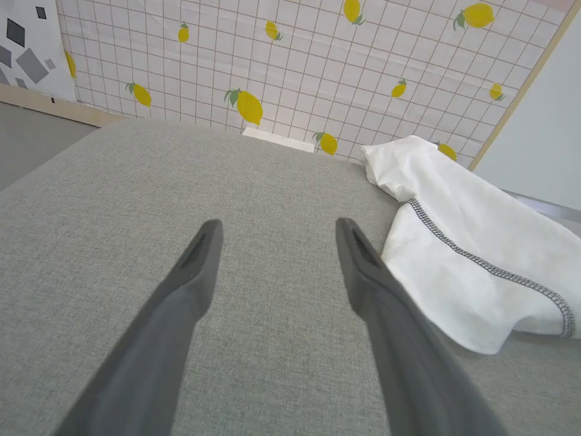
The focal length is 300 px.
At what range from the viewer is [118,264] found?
21.2cm

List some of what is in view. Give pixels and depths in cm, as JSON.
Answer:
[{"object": "lemon-patterned panel", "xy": [305, 60], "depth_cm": 78.8}]

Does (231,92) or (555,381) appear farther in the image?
(231,92)

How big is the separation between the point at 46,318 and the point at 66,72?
1.046 m

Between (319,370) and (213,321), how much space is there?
7.4 centimetres

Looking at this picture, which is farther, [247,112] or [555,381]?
[247,112]

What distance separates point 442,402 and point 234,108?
3.057 feet

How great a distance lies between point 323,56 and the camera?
77.7cm

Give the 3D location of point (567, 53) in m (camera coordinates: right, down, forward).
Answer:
(0.812, -0.481, 0.868)

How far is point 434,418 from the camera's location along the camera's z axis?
0.214 ft

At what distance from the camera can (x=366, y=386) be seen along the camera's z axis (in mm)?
184

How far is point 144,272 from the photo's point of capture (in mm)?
212

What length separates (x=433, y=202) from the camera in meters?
0.321

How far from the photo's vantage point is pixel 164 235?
24.2cm

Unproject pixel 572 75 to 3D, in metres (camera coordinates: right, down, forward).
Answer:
(0.855, -0.429, 0.903)

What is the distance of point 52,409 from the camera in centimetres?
14.0

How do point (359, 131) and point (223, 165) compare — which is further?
point (359, 131)

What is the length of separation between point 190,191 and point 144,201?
0.045 meters
